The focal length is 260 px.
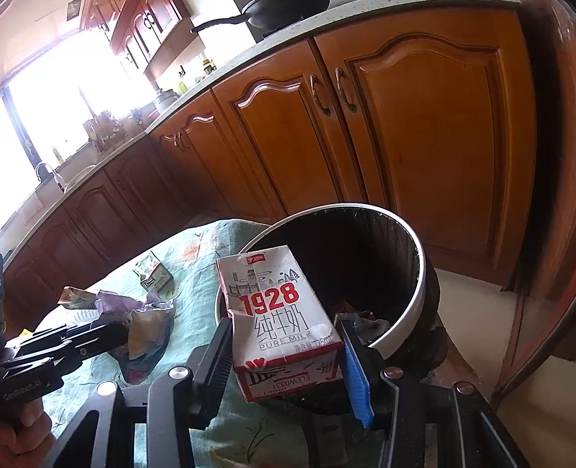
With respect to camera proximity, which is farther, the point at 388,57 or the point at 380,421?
the point at 388,57

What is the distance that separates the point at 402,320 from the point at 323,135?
564 mm

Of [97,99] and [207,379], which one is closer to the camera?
[207,379]

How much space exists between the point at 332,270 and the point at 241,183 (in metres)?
0.805

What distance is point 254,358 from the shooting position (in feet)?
0.298

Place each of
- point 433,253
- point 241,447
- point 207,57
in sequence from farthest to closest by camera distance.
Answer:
point 207,57 → point 433,253 → point 241,447

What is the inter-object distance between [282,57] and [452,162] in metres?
0.449

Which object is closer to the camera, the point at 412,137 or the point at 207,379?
the point at 207,379

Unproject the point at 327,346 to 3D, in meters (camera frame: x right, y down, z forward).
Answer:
(0.016, 0.044, 0.092)

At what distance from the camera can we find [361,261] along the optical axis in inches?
11.56

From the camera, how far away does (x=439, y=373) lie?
0.294 metres

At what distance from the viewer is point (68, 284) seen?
3.560 feet

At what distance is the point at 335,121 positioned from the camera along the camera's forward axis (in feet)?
1.840

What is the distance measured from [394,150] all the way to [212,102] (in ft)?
2.014

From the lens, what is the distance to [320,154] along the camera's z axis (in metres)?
0.670

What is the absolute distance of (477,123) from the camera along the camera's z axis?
0.343 meters

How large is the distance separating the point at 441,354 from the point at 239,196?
1042 mm

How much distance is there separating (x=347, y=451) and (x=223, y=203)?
1198mm

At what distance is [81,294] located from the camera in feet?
0.849

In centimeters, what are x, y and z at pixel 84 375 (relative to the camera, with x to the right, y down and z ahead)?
(-29.9, 19.7, 23.7)

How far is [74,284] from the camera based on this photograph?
1.115 meters

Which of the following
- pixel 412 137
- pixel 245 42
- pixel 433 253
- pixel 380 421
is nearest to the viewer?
pixel 380 421

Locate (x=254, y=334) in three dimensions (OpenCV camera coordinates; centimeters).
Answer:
(-1.4, 4.2, 10.0)
